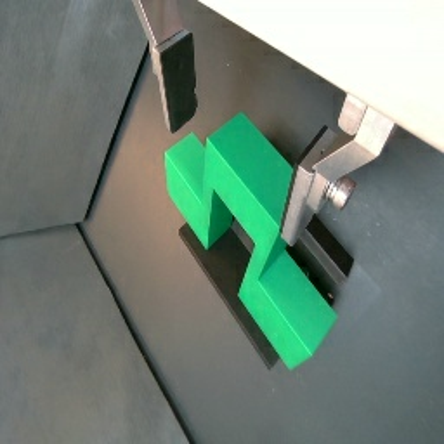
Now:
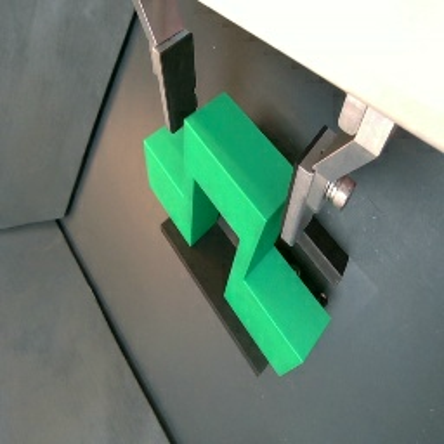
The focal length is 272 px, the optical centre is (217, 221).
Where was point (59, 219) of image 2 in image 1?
[79, 223]
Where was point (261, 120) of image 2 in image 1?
[272, 133]
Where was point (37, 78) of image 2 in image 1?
[62, 93]
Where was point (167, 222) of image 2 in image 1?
[184, 227]
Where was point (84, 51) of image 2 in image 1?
[105, 67]
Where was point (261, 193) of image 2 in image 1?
[275, 204]
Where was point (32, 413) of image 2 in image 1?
[57, 404]
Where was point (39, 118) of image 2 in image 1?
[62, 129]
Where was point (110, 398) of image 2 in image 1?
[128, 391]
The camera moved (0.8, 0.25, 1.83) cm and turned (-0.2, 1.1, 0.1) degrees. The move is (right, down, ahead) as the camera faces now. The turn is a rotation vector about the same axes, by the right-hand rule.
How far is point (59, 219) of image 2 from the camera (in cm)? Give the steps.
In image 1: (79, 223)
Lens distortion: small
Without the rotation = (79, 223) rotated by (0.2, -1.1, -0.1) degrees = (72, 222)
Parallax in x = 72 − 59 = 13 px
Pixels from centre = 72 − 217 = -145 px
Depth = (focal length × move right − pixels from centre × move ahead) ÷ parallax = (272 × 0.8 − (-145) × 1.83) ÷ 13 = (217.6 − (-265.35)) ÷ 13 = 482.95 ÷ 13 = 37.1 cm
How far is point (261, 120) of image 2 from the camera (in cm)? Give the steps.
In image 1: (272, 133)
Lens distortion: small, but non-square pixels can throw off triangulation
Depth by eye ≈ 22.0 cm
